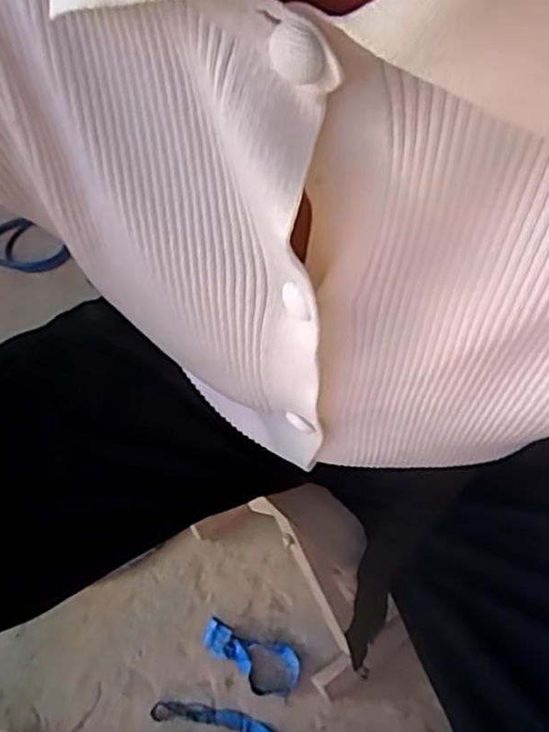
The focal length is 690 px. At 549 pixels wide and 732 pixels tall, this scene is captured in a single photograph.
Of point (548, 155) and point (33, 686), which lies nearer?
point (548, 155)

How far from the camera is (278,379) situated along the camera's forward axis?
29.1 cm

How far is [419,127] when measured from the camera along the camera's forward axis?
19.2 centimetres

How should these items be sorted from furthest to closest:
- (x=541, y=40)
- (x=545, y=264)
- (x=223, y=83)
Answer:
(x=545, y=264) → (x=223, y=83) → (x=541, y=40)

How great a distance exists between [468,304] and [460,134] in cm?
6.2

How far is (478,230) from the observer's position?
213 mm

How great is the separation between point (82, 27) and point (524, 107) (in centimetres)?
11.7

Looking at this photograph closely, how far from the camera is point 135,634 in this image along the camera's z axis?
30.22 inches

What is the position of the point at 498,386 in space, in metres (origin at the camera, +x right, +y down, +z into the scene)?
(0.083, 0.008, 0.265)

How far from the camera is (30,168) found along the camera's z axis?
0.758 ft

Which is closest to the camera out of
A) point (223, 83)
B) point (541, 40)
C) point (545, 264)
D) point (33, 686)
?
point (541, 40)

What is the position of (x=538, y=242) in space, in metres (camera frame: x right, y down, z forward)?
(0.076, -0.035, 0.209)

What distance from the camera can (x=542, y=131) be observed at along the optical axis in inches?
6.31

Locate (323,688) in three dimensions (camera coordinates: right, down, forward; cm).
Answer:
(5.1, 34.0, 70.9)

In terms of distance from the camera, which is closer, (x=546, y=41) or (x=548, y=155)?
(x=546, y=41)

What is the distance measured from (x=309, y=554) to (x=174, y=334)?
16.49 inches

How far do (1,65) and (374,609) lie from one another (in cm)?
41.6

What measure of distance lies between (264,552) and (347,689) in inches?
7.36

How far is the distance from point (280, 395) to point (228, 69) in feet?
0.485

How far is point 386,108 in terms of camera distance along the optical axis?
190 millimetres

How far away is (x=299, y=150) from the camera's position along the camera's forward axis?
0.196 meters

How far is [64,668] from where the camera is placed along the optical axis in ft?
2.424

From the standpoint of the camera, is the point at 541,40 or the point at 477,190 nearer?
the point at 541,40
